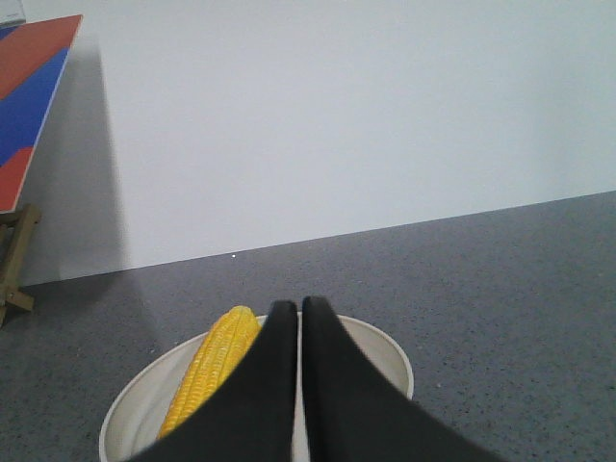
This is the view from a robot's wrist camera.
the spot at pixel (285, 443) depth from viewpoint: 6.2 cm
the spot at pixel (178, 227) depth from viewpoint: 68.3 cm
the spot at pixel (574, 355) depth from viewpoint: 33.1 cm
